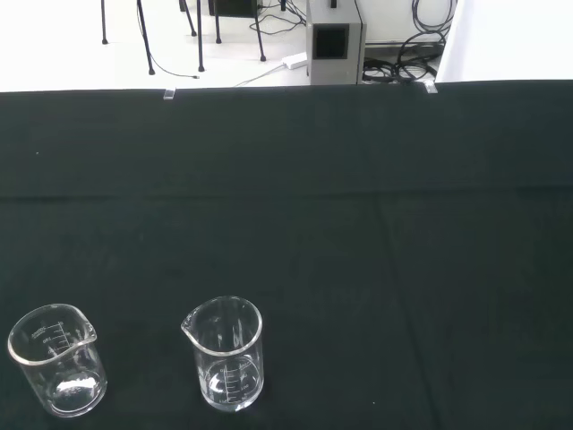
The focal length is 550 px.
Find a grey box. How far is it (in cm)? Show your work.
Pixel: (335, 40)
Endpoints: (307, 42), (364, 42)
Span in the image = 364 - 307 = 57 px
True span ~ 24.0 cm
Depth = focal length * true span / span in the image = 550 * 24.0 / 57 = 231.6 cm
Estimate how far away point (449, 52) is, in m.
2.188
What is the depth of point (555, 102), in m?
1.014
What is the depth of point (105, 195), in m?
0.796
